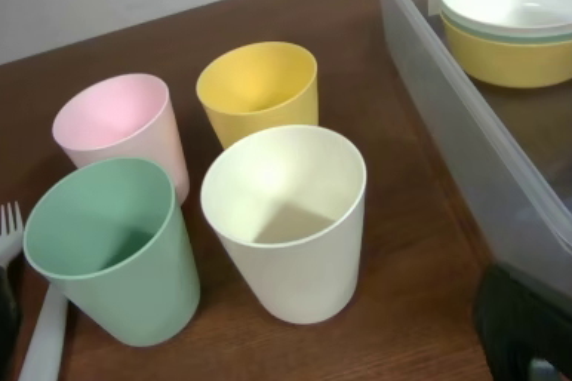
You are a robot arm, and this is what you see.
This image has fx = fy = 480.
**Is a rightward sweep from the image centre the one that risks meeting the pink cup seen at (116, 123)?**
No

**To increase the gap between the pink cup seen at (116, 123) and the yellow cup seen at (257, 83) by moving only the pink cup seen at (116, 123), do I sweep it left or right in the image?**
Left

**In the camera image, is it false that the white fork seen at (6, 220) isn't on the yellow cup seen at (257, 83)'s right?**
No

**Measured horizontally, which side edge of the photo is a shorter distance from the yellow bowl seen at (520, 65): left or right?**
Right

